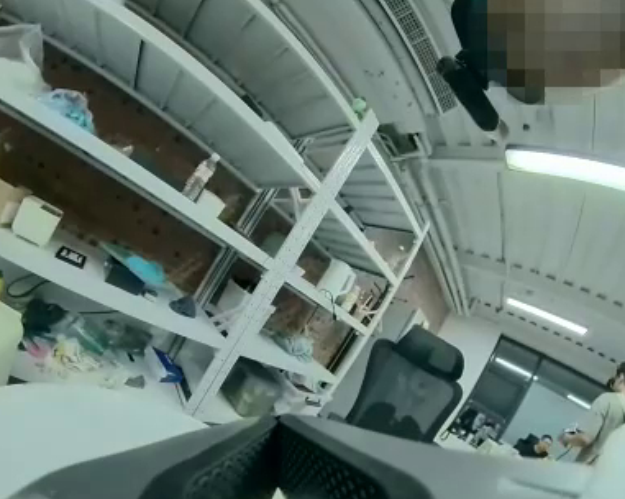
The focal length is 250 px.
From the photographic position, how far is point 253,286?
1765mm

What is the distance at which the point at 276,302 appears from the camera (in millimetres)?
2175

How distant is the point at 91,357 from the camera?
806 mm

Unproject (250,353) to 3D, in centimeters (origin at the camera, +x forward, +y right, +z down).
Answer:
(121.2, -32.4, 55.4)

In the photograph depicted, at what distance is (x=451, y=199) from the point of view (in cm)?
319.8

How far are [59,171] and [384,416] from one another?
2211 millimetres

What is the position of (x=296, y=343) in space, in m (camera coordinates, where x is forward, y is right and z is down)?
(1.614, -0.101, 0.644)

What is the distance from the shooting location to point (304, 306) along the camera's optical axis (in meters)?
2.400

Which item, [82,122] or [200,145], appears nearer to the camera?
[82,122]

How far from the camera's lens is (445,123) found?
230.8cm

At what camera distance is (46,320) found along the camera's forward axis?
768 millimetres

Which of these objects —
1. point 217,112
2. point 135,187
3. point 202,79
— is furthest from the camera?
point 135,187

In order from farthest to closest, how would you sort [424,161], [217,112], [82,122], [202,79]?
[424,161], [217,112], [202,79], [82,122]

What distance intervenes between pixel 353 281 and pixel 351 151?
2.900 feet

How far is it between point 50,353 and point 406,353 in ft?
5.682

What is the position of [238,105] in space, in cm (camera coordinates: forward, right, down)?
(92.6, -27.6, -58.9)

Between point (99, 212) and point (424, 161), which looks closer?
point (99, 212)

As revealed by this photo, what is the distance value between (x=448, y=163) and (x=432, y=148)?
0.925 ft

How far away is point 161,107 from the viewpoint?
1230 millimetres

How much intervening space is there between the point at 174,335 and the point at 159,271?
743 mm

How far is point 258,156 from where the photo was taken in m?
1.310

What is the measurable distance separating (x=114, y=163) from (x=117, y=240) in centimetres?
81.3

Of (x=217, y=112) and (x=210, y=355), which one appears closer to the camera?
(x=217, y=112)
